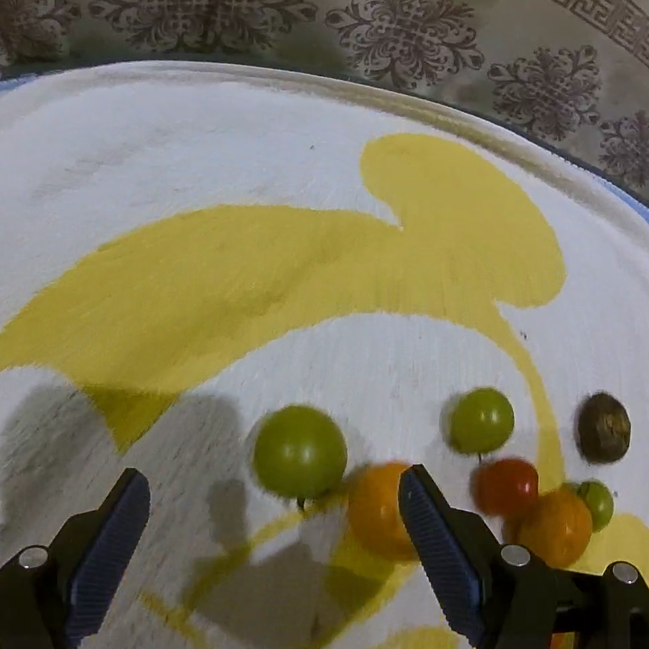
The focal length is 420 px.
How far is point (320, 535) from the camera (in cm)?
15.3
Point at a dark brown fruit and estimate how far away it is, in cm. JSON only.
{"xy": [601, 419], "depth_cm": 17.1}
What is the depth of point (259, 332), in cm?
17.4
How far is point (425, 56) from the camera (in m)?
0.272
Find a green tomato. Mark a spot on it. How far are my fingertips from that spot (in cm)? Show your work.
Where the fingertips would meet: pixel (273, 471), depth ≈ 13.1 cm
Green tomato: pixel (298, 458), depth ≈ 13.5 cm
Forward = object depth - fingertip depth = 13.5 - 13.1 = 0.4 cm
Right of the fingertips ≈ 0.8 cm
Down from the fingertips ≈ -0.3 cm
Distance = √(forward² + right² + down²) = √(0.4² + 0.8² + (-0.3)²) = 0.9 cm
